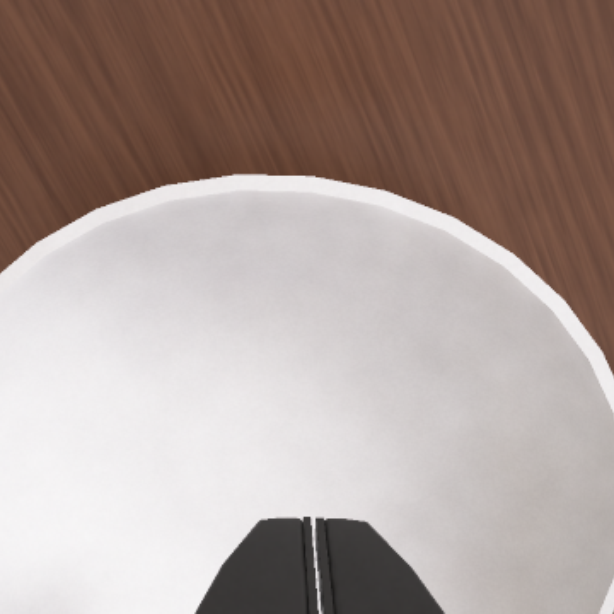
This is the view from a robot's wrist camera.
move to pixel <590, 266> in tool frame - Right 71 mm / up 36 mm / forward 57 mm
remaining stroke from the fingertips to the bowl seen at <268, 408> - 57 mm
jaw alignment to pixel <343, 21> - Right 8 mm / up 93 mm
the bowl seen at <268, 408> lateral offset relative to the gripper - Left 9 mm
